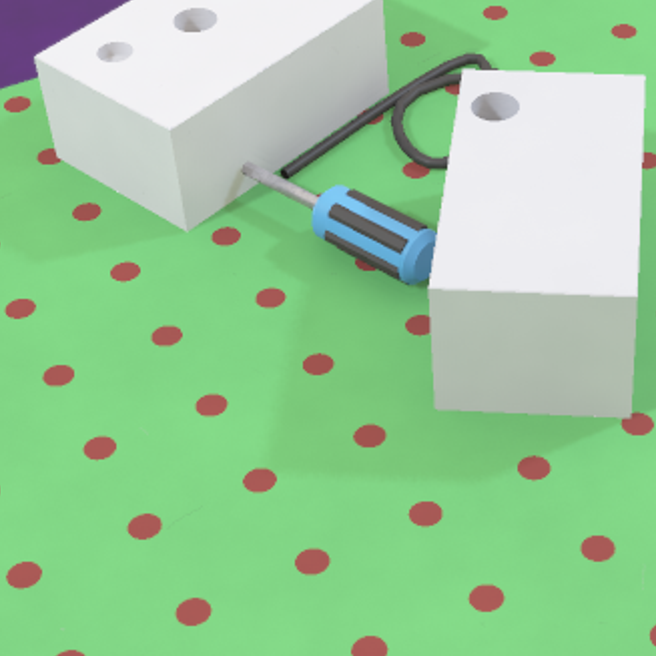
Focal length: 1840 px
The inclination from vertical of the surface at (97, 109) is 0 deg.
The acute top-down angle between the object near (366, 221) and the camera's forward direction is 44 deg.
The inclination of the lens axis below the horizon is 42 deg.
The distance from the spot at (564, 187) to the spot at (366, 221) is 8.5 cm.
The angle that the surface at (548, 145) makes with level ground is 0 deg.
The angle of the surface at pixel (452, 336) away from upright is 0 deg.
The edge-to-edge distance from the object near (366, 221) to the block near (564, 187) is 0.5 cm.
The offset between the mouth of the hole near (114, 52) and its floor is 0.6 cm.
